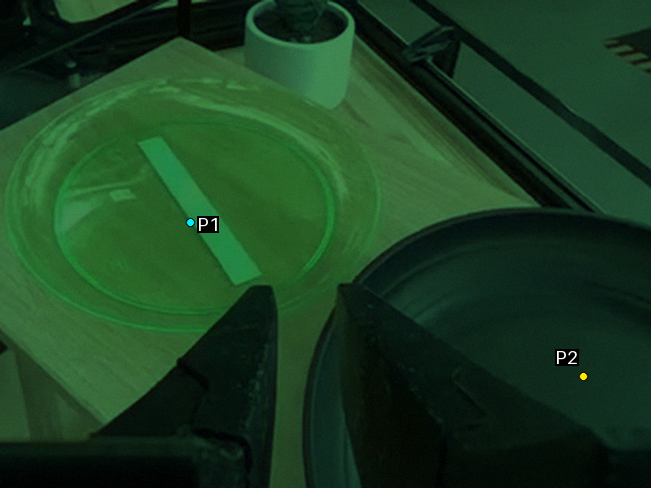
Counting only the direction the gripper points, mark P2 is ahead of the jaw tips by 2.9 inches.
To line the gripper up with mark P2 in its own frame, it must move 2.6 inches down.
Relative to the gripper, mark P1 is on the left.
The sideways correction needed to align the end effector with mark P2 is 3.8 inches right.
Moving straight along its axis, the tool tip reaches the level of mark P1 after 5.9 inches.
